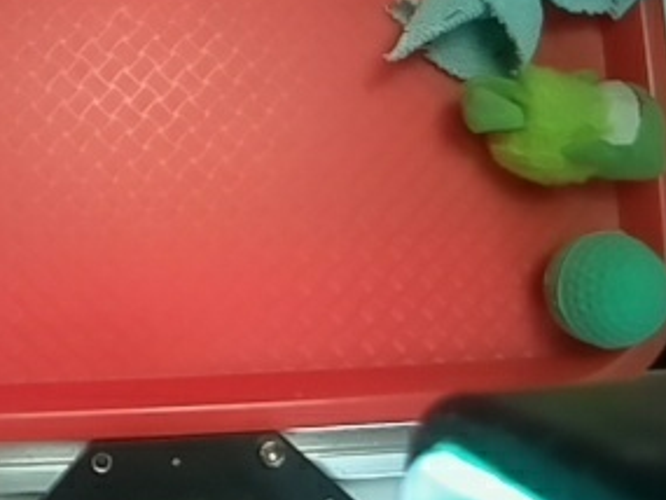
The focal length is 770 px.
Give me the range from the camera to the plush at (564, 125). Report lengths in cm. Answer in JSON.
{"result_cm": 28.6}

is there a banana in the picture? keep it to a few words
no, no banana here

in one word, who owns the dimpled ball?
unknown

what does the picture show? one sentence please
a red tray with a textured surface holds a dimpled green ball, a fuzzy green toy and some teal fabric along its right side, with a dark gripper part at the bottom.

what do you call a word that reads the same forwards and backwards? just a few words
it's a palindrome

